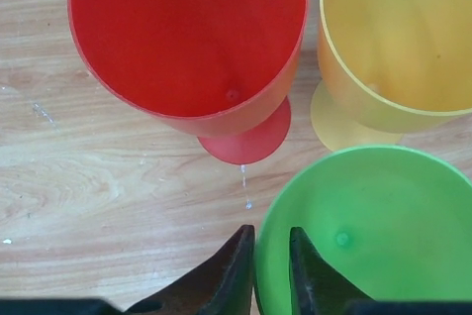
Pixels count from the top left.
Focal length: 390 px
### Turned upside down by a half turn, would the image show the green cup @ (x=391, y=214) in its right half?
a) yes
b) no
b

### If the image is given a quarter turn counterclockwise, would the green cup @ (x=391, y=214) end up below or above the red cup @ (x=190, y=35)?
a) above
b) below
a

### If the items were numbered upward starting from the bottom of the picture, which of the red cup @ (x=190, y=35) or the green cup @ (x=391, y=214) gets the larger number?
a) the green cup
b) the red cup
b

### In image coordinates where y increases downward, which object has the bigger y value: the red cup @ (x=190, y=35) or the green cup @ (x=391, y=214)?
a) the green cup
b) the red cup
a

